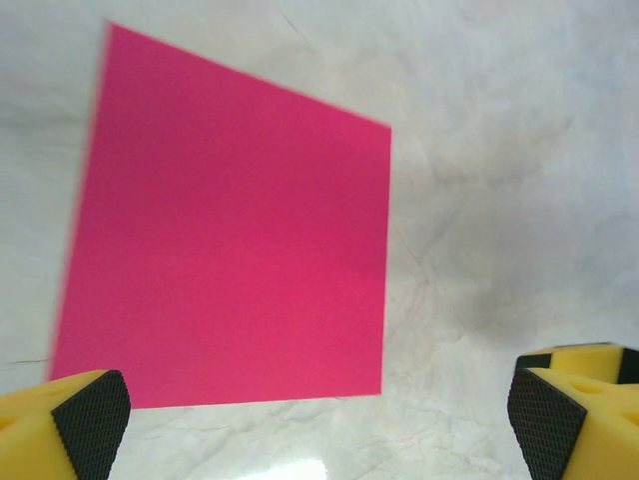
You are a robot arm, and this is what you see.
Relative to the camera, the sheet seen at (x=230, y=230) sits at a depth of 22.0 cm.
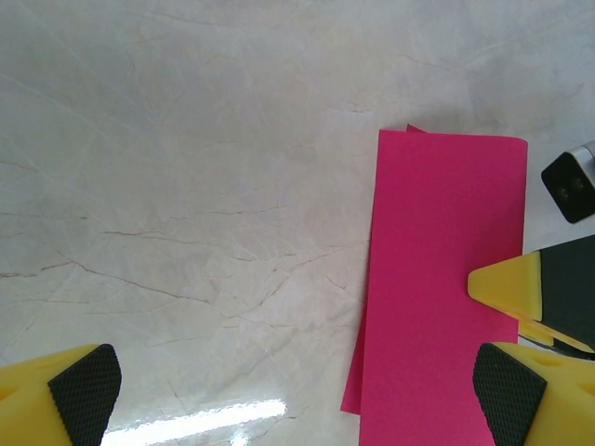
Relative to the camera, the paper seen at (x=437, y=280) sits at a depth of 22.1 cm.
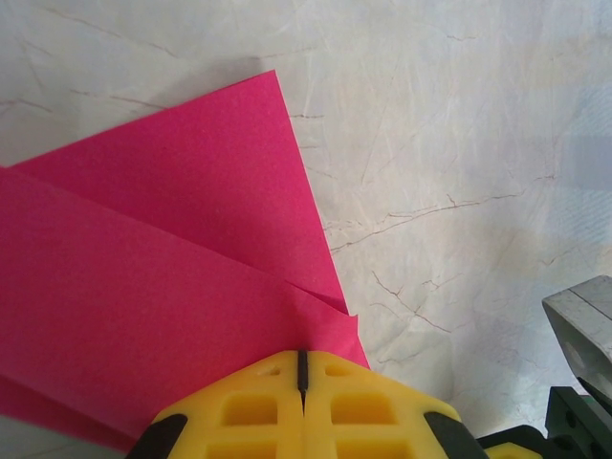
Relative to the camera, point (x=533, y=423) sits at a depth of 25.3 cm.
